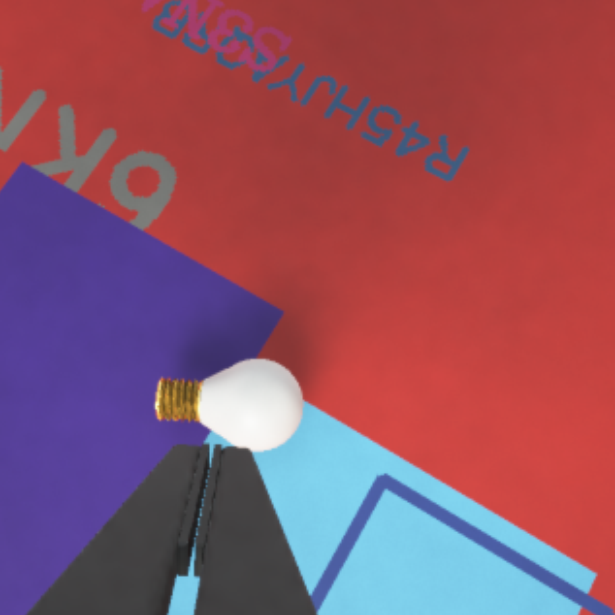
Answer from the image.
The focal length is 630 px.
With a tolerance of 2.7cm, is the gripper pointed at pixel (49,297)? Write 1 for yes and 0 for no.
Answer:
0
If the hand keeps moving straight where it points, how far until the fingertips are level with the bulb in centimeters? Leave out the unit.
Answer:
2.4
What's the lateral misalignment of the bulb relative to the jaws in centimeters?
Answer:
right 0.4
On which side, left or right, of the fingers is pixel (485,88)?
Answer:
right
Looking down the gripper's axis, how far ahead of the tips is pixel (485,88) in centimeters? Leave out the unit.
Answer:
9.5
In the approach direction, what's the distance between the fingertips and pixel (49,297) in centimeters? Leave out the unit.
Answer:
6.4
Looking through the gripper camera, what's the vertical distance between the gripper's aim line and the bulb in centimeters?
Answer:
up 0.3
